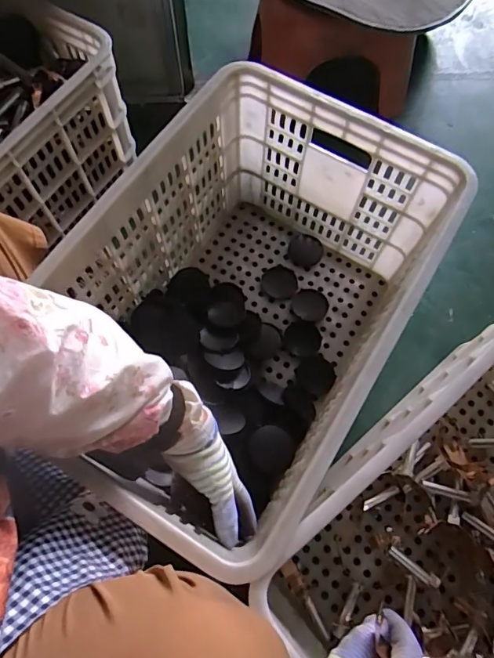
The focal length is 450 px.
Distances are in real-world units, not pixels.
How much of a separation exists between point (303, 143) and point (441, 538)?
0.590 metres

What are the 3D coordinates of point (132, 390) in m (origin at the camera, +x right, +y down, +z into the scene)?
(-0.092, 0.050, 0.361)

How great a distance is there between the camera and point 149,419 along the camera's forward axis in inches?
15.05

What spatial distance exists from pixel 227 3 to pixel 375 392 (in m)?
0.954

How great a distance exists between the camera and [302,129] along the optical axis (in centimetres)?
61.4

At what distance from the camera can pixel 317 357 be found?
0.716 m

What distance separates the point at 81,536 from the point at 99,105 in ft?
1.862

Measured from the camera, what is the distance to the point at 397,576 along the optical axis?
0.610m

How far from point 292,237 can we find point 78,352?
1.813 ft

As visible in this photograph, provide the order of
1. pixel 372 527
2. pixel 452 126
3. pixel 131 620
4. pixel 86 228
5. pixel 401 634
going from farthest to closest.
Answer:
1. pixel 452 126
2. pixel 372 527
3. pixel 86 228
4. pixel 401 634
5. pixel 131 620

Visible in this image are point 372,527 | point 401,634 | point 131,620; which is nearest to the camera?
point 131,620

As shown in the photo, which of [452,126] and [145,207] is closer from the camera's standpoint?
[145,207]

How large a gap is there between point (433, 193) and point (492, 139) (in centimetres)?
48.5

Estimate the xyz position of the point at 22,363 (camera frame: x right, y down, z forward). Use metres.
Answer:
(-0.140, 0.022, 0.279)

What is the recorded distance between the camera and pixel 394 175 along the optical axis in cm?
58.8

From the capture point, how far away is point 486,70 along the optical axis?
96.8 cm

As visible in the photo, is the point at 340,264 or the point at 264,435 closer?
the point at 264,435

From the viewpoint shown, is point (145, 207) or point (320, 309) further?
point (320, 309)

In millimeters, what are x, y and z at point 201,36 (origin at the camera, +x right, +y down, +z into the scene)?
(-103, -658, 1005)

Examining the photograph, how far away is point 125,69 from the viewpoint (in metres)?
0.872

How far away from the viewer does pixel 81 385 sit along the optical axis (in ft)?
1.037

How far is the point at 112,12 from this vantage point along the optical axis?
76.1 centimetres

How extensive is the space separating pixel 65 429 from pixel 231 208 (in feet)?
1.894
